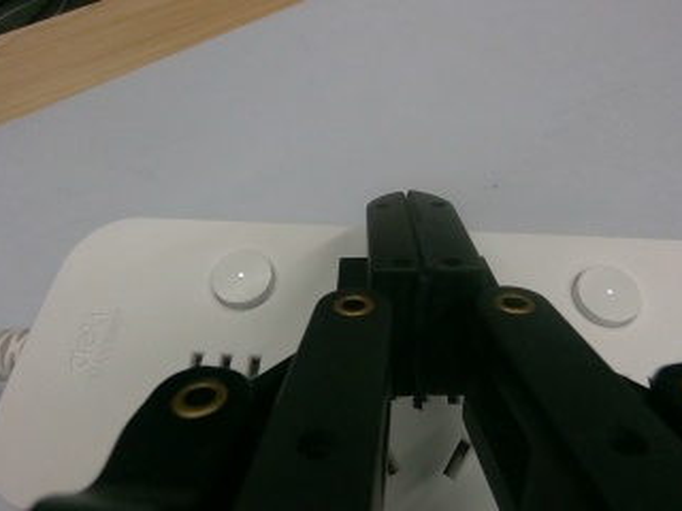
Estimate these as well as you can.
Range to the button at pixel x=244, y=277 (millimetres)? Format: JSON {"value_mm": 108}
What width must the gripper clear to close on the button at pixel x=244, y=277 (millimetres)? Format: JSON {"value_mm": 14}
